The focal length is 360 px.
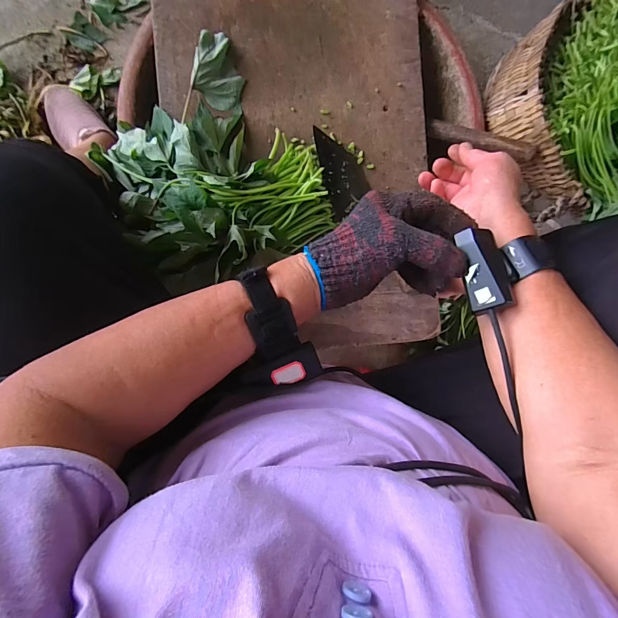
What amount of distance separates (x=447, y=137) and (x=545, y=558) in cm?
64.7

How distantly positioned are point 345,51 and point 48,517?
0.720 meters

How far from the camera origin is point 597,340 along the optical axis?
0.271 m

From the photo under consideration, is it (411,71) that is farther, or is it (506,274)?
(411,71)

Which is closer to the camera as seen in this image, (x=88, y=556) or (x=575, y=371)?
(x=88, y=556)

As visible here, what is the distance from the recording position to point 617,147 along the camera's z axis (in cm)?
58.6

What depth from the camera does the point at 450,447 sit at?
275mm

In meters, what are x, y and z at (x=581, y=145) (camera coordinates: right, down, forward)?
(0.451, -0.270, 0.595)

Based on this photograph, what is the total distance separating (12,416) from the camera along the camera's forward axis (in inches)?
8.03

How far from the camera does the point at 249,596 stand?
0.433 ft

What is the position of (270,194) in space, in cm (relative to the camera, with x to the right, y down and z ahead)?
(-5.7, -16.9, 52.8)

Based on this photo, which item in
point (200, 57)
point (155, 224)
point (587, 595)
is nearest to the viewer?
point (587, 595)

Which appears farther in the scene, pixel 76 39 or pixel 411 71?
pixel 76 39

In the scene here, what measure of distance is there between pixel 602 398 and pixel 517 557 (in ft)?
0.462

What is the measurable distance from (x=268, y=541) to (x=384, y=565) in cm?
5.7

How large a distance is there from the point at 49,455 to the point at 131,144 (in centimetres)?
51.1

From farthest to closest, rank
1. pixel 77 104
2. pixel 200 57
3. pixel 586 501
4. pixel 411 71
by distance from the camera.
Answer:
pixel 77 104
pixel 411 71
pixel 200 57
pixel 586 501

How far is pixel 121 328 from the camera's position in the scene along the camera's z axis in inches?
9.98

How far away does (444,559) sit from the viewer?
0.159m

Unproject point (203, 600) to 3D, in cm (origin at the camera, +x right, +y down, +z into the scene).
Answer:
(-3.9, 10.8, 13.3)

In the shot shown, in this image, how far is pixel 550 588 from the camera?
15.5 centimetres

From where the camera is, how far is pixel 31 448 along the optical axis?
0.191m

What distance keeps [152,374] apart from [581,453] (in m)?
0.294
